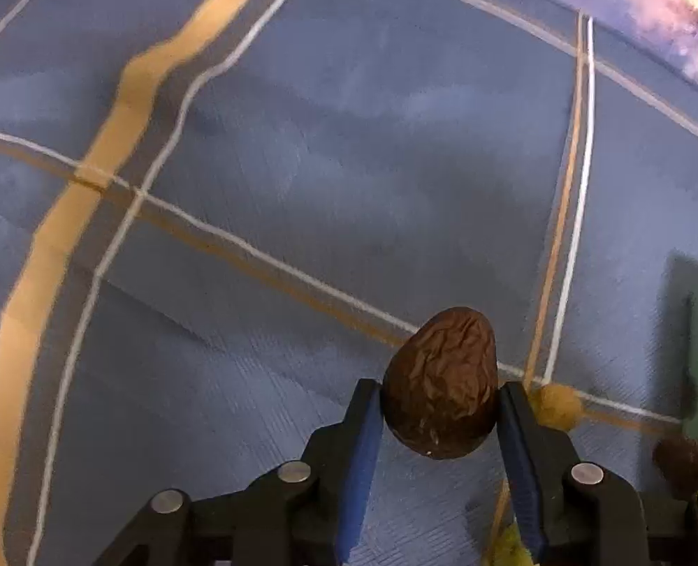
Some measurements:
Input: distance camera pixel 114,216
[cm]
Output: About 17.1 cm
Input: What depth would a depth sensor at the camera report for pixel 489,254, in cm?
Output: About 18.4 cm
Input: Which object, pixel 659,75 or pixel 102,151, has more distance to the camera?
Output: Pixel 659,75
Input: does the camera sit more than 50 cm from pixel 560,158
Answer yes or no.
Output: No
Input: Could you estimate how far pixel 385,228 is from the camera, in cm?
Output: About 18.2 cm
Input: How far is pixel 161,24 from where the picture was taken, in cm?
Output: About 20.5 cm
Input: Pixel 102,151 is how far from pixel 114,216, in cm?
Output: About 3.8 cm
